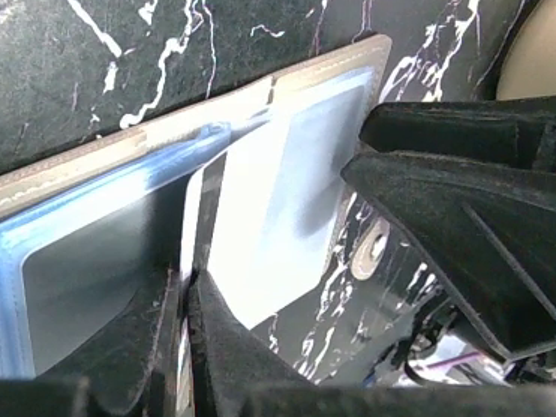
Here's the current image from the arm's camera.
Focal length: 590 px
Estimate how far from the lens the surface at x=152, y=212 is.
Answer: 138 millimetres.
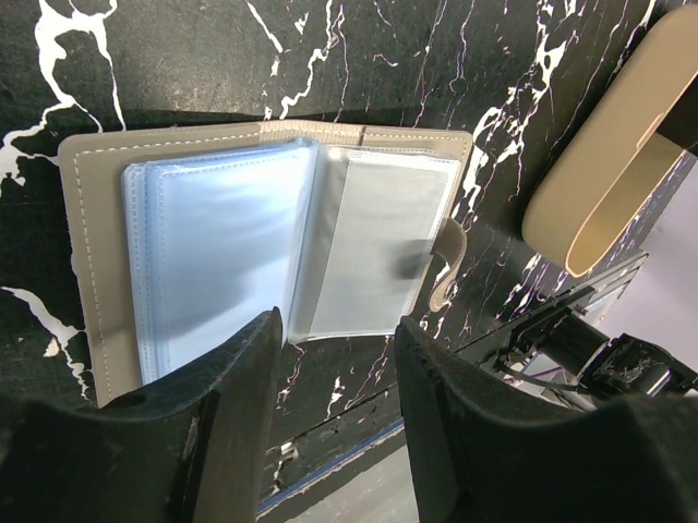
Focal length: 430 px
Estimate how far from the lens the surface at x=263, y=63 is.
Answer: 132 millimetres.
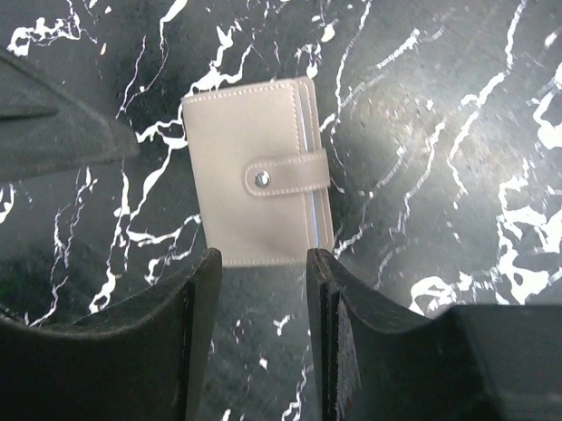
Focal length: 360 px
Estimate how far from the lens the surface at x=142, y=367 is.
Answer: 61 millimetres.
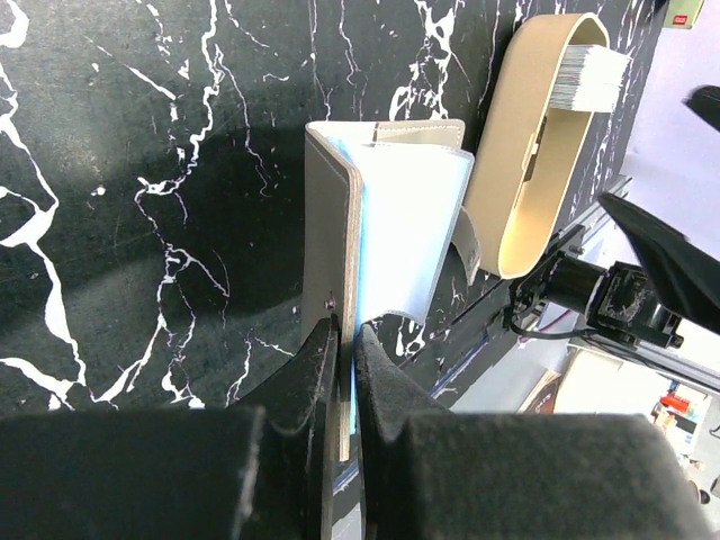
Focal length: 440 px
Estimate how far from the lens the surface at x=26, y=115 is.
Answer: 128 millimetres.
